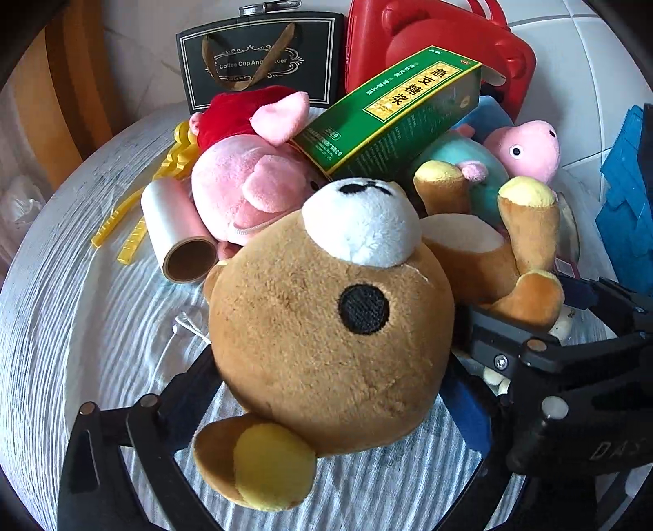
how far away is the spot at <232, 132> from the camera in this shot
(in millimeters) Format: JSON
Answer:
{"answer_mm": 183}
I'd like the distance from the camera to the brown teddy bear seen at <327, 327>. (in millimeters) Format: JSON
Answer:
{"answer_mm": 82}
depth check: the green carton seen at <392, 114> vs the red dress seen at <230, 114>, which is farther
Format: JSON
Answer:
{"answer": "red dress"}
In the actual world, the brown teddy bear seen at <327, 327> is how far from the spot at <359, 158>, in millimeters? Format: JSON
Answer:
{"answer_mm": 130}
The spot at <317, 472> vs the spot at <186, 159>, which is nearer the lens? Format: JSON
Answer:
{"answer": "spot at <317, 472>"}
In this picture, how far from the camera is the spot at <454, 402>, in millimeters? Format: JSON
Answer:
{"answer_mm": 81}
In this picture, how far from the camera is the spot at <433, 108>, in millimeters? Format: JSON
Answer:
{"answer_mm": 150}
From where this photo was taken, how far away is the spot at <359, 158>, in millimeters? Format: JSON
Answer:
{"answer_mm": 162}
